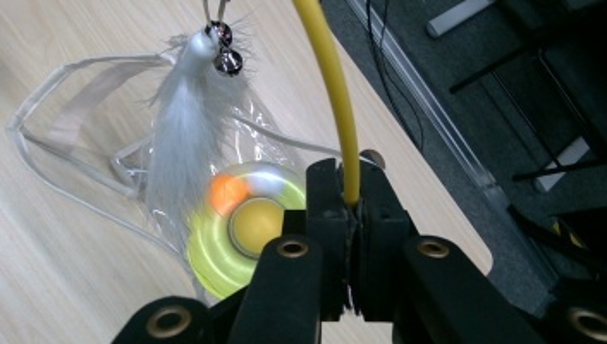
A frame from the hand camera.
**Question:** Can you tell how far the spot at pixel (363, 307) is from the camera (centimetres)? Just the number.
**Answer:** 8.3

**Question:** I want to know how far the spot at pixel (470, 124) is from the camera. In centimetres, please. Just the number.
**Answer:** 144.6

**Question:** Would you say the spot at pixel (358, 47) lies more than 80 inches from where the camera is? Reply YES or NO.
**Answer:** NO.

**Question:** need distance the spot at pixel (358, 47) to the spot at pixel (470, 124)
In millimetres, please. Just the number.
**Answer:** 533

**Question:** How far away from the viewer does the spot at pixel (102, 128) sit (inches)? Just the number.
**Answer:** 18.2

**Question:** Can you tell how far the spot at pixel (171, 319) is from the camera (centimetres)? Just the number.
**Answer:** 5.9

